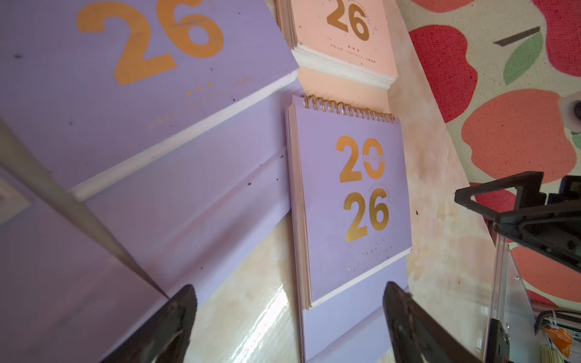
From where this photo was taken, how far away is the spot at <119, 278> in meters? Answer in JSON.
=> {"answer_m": 0.094}
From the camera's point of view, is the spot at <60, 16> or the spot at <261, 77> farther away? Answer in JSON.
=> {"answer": "spot at <261, 77>"}
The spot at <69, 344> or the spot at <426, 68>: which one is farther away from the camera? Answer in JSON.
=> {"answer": "spot at <426, 68>"}
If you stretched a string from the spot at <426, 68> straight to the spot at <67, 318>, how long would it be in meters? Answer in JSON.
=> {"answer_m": 0.542}
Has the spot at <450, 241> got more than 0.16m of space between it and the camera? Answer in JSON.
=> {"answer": true}
